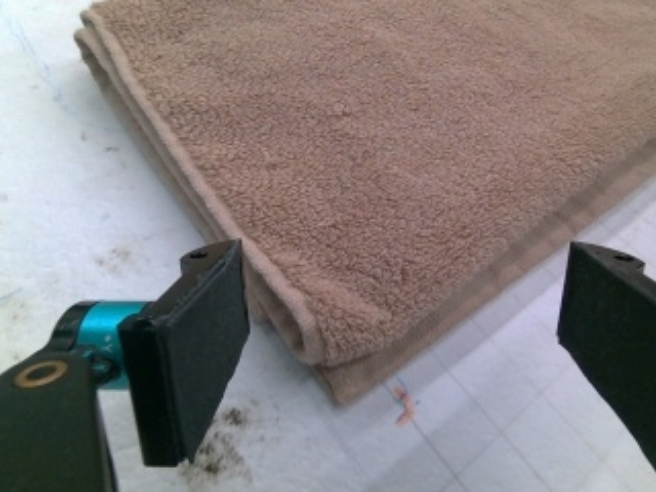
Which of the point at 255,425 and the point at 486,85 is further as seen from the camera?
the point at 486,85

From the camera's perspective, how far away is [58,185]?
17.4 centimetres

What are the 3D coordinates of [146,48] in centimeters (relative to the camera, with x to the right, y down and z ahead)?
(-7.5, -8.3, 19.0)

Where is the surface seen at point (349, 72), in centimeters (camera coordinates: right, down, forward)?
(1.0, -7.5, 19.2)

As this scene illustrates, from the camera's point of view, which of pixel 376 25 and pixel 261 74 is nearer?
pixel 261 74

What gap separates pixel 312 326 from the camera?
11.9 centimetres

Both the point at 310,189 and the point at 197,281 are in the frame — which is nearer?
the point at 197,281

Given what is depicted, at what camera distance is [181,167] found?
0.156m

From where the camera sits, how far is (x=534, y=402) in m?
0.133

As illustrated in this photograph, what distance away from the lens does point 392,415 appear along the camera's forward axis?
13.0 cm

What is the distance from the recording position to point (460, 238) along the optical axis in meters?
0.141

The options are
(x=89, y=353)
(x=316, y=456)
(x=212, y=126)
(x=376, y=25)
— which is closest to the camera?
(x=89, y=353)

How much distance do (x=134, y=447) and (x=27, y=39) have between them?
21.0 centimetres

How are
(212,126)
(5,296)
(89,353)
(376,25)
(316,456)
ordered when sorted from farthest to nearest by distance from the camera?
(376,25), (212,126), (5,296), (316,456), (89,353)

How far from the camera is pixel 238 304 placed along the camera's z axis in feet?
0.309

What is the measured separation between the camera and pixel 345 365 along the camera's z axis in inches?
5.16

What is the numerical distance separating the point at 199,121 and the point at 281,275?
76 mm

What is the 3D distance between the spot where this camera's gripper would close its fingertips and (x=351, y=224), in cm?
3.6

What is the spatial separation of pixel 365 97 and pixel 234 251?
0.114m

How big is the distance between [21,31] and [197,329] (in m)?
0.234

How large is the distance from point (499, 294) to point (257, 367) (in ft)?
0.288

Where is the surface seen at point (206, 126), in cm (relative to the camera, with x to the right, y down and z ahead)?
(-4.5, -4.5, 16.8)

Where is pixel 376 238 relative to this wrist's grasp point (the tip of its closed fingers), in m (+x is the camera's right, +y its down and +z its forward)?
(-0.003, -0.009, 0.029)

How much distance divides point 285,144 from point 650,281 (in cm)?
12.3

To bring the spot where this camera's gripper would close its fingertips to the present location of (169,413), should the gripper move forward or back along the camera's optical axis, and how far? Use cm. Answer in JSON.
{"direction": "back", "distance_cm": 4.2}

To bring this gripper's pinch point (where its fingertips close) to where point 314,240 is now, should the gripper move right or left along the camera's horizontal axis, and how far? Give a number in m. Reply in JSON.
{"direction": "left", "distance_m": 0.023}

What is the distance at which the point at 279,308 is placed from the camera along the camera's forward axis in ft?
0.431
